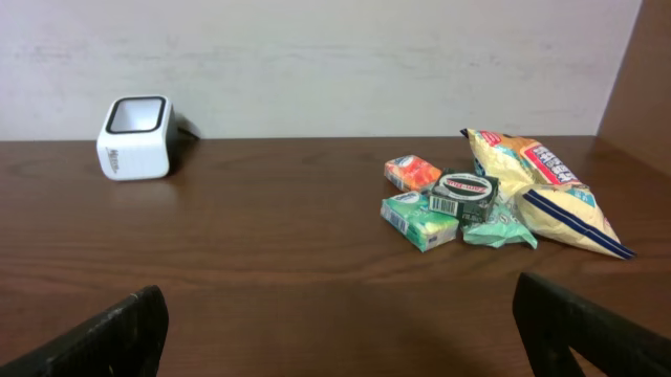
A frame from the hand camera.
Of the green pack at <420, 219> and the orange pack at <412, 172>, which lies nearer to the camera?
The green pack

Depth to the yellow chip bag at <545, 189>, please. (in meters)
0.348 meters

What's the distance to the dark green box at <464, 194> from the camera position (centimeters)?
36.7 centimeters

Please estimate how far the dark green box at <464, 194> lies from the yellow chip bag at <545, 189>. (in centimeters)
7.9 centimeters

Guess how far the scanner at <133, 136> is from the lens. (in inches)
17.2 inches

